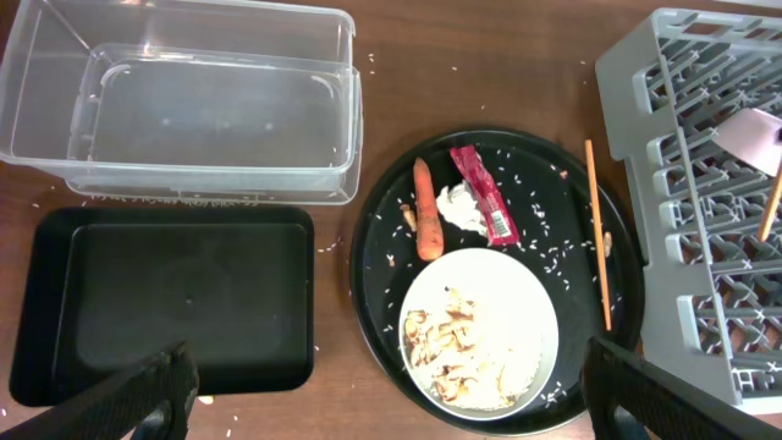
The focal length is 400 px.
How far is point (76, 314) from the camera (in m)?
0.407
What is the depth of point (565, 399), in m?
0.457
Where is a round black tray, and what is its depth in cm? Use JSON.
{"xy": [522, 158], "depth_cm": 52.5}
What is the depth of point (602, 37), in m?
0.604
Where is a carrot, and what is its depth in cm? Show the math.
Pixel: (430, 230)
Opposite edges: (426, 164), (431, 260)
Size in the image = √((431 - 426)² + (260 - 164)²) = 96 px
Real size ≈ 11.9 cm
Distance = focal length × real size / size in the image = 400 × 11.9 / 96 = 49.6 cm
